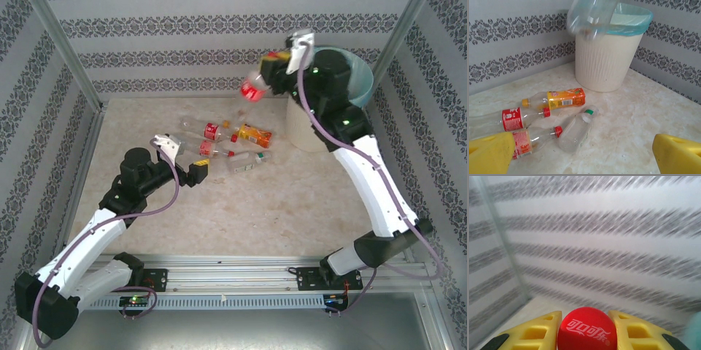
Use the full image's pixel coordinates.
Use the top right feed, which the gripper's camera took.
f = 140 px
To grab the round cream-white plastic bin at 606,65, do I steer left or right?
right
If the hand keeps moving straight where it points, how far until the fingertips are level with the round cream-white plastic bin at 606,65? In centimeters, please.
about 42.4cm
